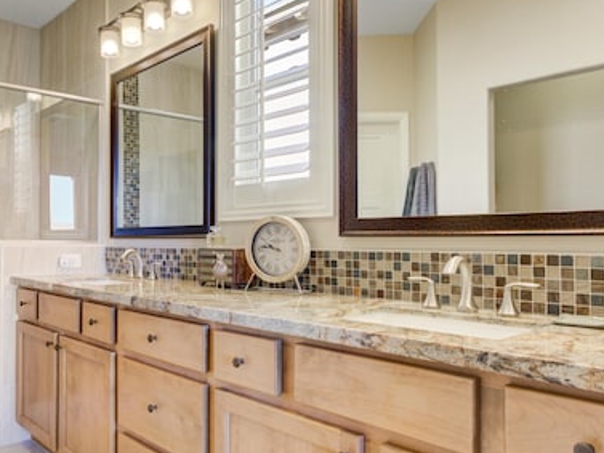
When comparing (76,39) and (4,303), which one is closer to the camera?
(4,303)

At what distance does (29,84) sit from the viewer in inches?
140

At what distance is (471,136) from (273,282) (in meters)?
0.83

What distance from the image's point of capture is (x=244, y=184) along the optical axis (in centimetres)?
216

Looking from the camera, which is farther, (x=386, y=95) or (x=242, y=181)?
(x=242, y=181)

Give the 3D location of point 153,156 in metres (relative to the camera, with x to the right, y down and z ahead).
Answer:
(-0.81, -0.38, 2.64)

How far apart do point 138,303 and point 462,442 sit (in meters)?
1.07

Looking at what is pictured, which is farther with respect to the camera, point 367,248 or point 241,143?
point 241,143

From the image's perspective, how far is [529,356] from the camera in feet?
2.87

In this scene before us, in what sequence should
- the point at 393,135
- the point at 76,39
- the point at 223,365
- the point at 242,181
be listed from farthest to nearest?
the point at 76,39
the point at 242,181
the point at 393,135
the point at 223,365

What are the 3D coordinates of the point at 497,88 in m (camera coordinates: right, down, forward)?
(0.53, -0.38, 1.52)

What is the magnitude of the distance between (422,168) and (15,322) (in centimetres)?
219

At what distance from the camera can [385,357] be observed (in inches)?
41.5

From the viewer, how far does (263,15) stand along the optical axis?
82.7 inches

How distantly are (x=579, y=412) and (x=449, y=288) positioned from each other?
28.8 inches

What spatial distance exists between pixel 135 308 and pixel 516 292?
1147 millimetres

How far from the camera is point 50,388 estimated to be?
2131 millimetres

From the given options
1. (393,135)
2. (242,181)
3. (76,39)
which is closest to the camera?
(393,135)

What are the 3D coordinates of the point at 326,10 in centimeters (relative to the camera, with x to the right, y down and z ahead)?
(8, -78, 188)

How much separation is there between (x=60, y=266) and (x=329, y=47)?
1875 mm

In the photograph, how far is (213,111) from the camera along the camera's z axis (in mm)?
2294

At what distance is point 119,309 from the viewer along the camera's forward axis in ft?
5.66

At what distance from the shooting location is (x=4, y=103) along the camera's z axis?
2.76 metres
